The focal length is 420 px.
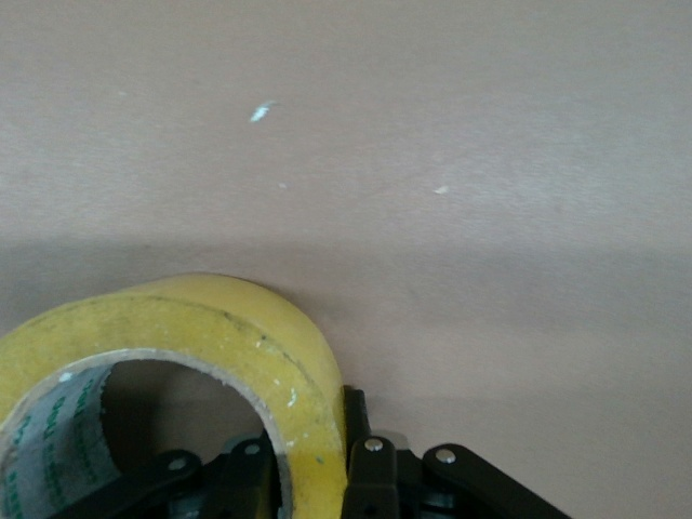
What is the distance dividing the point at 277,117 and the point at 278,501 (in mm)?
124

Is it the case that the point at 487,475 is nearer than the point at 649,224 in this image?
Yes

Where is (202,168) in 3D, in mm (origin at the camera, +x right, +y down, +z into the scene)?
(-51, -33, 146)

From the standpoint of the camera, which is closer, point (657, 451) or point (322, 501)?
point (322, 501)

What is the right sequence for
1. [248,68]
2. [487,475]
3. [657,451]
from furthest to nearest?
[657,451]
[248,68]
[487,475]

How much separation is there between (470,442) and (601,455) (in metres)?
0.05

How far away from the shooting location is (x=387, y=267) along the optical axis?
0.505ft

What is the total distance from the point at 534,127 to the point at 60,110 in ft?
0.55

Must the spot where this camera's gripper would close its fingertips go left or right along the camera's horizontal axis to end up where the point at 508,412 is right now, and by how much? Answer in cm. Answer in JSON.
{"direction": "right", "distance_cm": 7.3}

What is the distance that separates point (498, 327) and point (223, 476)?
0.354 feet

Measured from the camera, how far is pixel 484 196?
15.3 cm

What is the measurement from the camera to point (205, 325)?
0.11 metres

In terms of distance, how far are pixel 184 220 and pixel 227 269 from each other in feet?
0.08

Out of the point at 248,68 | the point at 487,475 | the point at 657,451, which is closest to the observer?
the point at 487,475

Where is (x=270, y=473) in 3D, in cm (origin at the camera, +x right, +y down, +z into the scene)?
(-2.0, 5.5, 10.8)

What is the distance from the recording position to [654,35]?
0.496ft

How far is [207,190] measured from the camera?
0.481 ft

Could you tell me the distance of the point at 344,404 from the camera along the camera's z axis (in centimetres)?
14.7

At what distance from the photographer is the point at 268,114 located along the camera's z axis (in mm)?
148

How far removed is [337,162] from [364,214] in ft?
0.07

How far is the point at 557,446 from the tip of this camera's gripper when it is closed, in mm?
95

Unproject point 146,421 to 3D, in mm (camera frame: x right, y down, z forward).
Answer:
(-78, 61, 159)

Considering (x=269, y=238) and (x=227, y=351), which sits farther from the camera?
(x=269, y=238)

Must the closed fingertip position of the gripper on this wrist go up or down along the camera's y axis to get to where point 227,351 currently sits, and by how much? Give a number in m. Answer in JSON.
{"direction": "up", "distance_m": 0.036}

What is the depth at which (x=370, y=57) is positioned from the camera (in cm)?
14.7

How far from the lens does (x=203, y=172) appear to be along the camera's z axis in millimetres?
146

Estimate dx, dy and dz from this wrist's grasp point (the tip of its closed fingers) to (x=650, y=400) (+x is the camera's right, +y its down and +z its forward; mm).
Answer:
(131, -4, 1)
